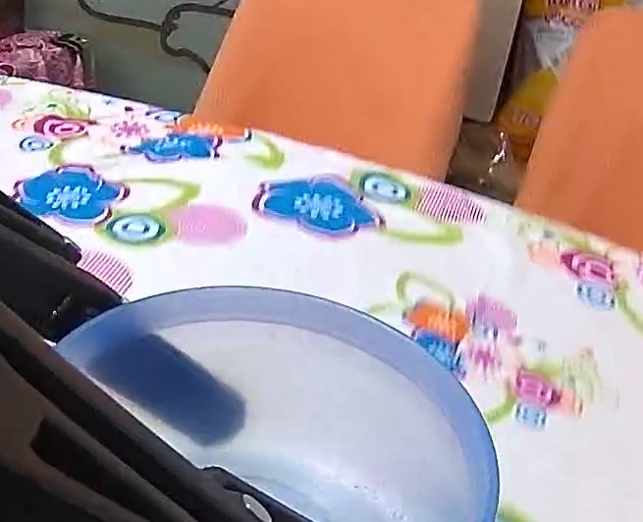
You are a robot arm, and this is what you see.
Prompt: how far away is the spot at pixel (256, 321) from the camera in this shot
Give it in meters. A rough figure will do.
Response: That's 0.17 meters.

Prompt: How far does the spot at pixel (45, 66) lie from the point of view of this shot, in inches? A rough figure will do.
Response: Looks like 60 inches.

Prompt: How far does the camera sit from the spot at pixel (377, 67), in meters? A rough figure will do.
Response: I'd estimate 0.95 meters.

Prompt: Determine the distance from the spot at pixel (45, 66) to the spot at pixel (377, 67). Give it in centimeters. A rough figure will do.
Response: roughly 92 centimeters

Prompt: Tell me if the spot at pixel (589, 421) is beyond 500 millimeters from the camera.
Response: nope

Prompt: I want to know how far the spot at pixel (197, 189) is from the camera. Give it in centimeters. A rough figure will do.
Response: Its depth is about 50 centimeters.

